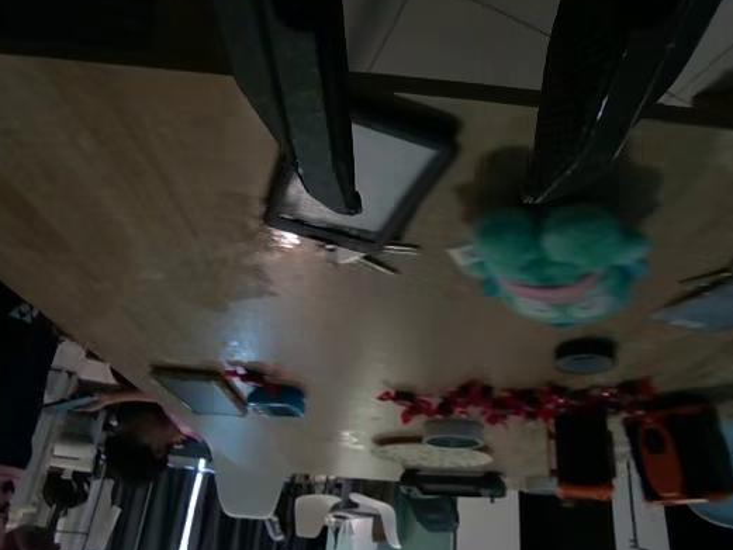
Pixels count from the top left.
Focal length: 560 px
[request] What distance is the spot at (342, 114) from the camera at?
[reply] Roughly 8.0 cm.
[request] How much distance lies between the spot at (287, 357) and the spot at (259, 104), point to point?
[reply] ~47.8 cm
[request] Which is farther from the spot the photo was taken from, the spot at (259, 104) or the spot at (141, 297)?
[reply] Probably the spot at (141, 297).
